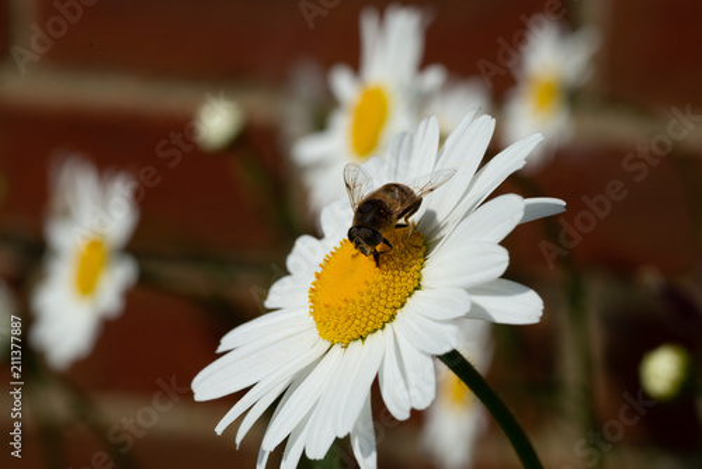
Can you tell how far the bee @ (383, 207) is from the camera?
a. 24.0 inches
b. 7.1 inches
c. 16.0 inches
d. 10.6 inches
b.
